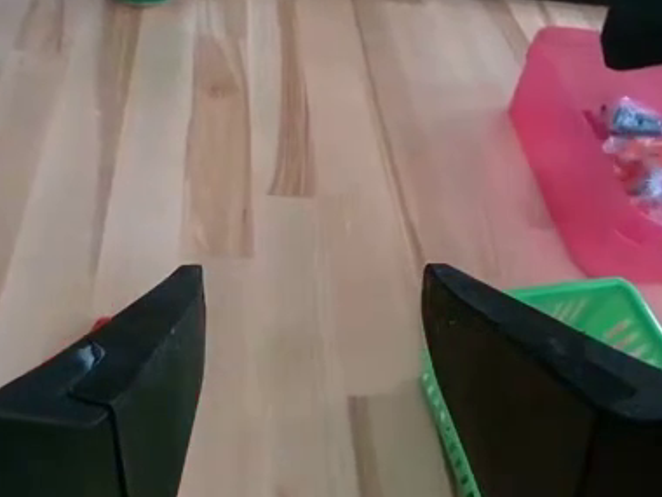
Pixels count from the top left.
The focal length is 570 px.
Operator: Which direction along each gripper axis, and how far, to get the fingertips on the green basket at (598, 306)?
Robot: right 153 mm, down 95 mm, forward 153 mm
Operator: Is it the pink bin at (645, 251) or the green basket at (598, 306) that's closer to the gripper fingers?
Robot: the green basket
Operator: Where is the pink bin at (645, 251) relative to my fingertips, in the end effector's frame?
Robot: right 202 mm, down 87 mm, forward 198 mm
